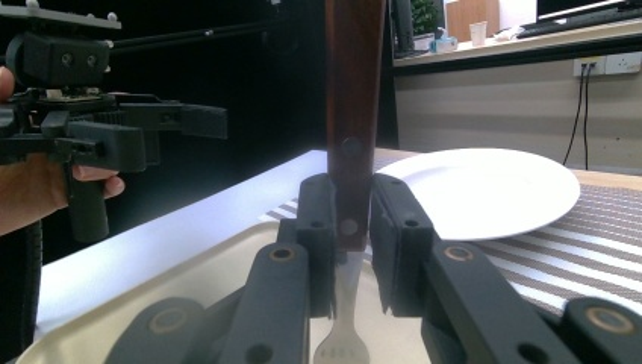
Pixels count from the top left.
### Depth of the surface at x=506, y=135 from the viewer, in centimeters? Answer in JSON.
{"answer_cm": 141.7}

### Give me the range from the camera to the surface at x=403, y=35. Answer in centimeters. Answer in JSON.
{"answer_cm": 198.7}

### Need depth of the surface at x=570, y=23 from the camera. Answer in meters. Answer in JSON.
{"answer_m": 1.347}

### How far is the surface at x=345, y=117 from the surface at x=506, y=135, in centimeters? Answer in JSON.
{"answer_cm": 156.6}

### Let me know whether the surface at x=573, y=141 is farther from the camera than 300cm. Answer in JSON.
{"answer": false}

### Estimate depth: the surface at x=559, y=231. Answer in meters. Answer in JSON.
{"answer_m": 0.296}

